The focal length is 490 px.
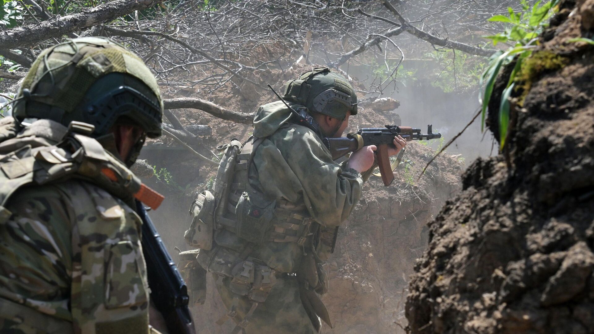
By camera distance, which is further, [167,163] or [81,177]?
[167,163]

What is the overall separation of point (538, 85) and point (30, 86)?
5.35 feet

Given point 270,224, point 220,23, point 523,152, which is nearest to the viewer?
point 523,152

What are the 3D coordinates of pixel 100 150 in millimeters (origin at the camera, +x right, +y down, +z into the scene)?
(-612, -51, 1528)

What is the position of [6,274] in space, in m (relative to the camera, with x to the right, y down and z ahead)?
(-0.84, 0.31, 1.42)

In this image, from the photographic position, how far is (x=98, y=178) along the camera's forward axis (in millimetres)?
1527

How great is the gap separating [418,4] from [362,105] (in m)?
4.56

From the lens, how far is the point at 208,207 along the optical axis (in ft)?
14.0

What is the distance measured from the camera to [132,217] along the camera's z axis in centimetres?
159

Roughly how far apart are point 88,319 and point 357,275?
453 cm

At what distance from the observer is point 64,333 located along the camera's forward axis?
58.6 inches

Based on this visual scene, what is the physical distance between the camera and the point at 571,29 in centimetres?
134

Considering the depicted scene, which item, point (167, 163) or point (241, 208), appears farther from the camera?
point (167, 163)

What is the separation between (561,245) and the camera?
3.64ft

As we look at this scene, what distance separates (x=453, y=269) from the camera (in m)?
1.40

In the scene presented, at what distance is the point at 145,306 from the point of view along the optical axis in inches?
62.4

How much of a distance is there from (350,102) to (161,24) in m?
3.20

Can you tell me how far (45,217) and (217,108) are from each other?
337cm

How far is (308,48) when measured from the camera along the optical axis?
8594 millimetres

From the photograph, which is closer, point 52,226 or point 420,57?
point 52,226

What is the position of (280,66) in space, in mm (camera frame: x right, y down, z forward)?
(-238, -1446, 7059)

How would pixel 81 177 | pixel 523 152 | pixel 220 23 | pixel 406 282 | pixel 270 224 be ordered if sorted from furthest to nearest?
1. pixel 220 23
2. pixel 406 282
3. pixel 270 224
4. pixel 81 177
5. pixel 523 152

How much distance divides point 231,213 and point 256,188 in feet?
1.09
